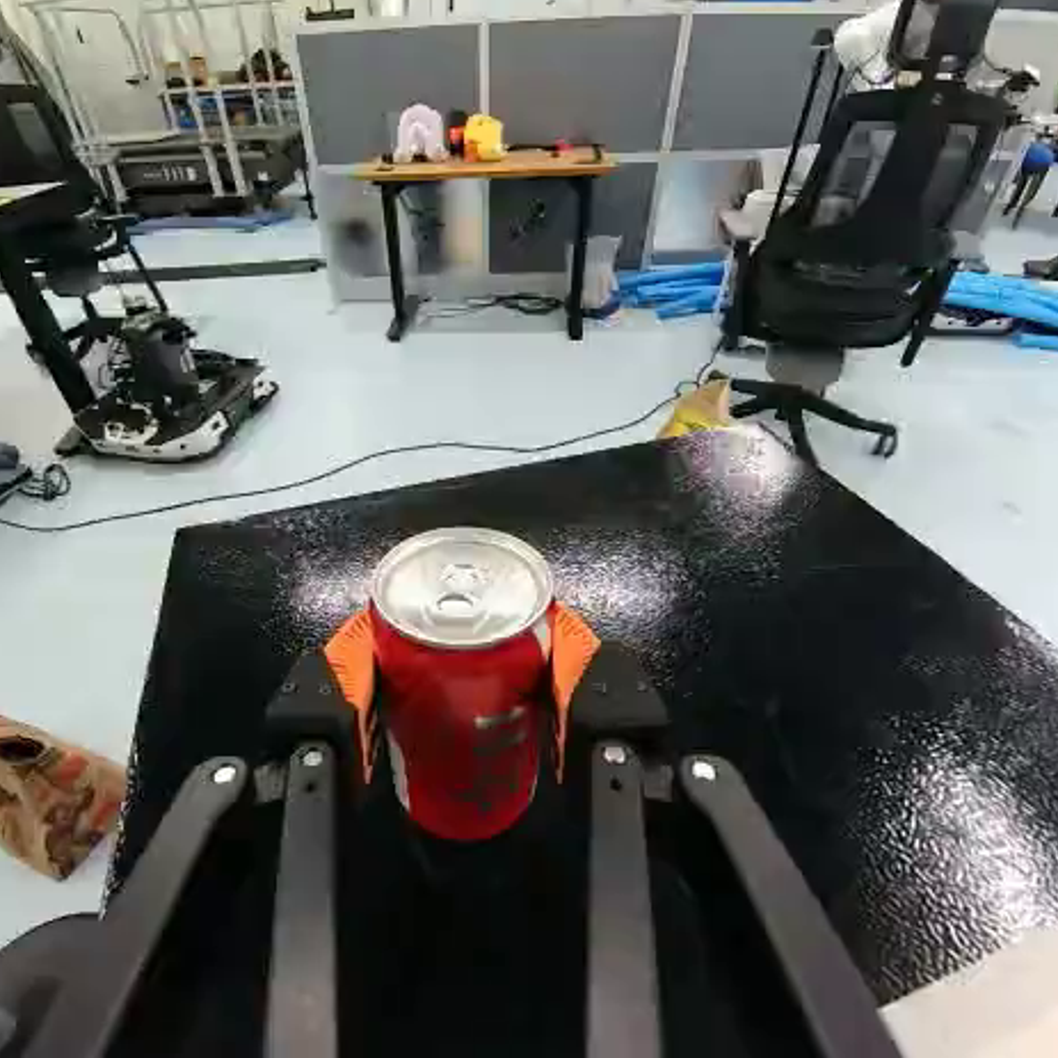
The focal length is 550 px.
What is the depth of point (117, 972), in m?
0.08
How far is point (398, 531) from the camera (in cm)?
37.9
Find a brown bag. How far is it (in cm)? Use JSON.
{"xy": [42, 796], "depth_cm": 82.8}
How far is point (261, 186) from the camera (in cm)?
461.3
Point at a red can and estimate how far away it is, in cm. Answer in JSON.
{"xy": [460, 595], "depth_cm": 16.9}
